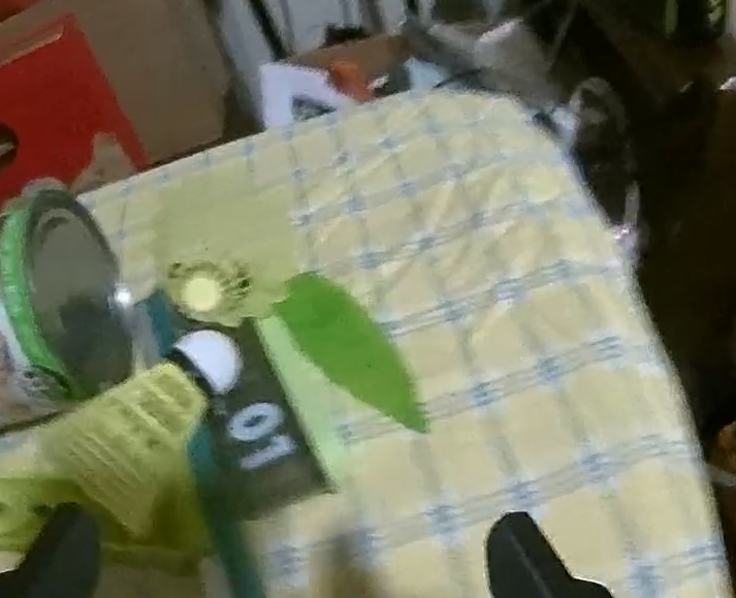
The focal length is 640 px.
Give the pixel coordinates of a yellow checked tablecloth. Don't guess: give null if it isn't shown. column 516, row 320
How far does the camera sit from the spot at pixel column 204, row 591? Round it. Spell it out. Twenty-one centimetres
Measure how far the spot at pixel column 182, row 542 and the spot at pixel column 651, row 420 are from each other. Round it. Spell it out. Eighteen centimetres
